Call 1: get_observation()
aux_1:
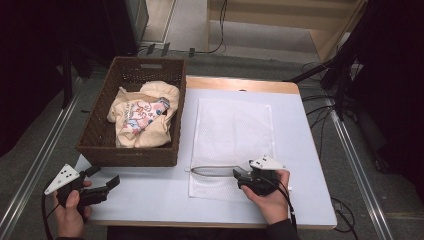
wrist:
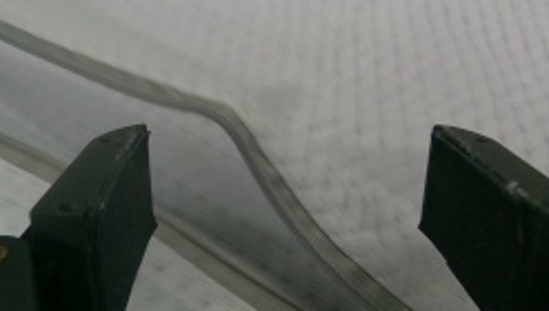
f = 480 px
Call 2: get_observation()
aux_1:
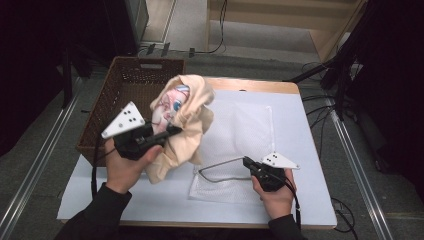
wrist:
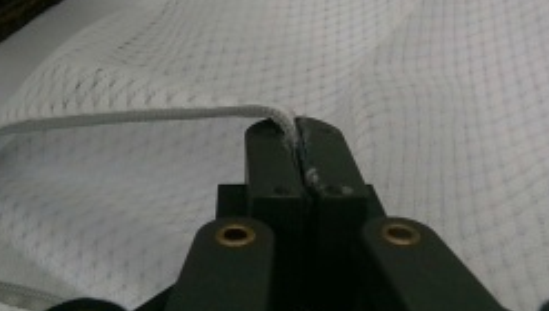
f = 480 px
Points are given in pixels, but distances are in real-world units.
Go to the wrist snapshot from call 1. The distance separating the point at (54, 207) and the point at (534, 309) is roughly 0.08 m.
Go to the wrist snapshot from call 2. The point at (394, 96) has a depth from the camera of 0.20 m.
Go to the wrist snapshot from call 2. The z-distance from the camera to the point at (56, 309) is 0.06 m.
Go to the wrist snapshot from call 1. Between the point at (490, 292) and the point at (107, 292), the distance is 0.06 m.
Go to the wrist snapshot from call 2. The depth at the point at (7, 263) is 0.16 m.
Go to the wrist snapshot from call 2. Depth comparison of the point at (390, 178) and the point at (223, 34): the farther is the point at (223, 34).
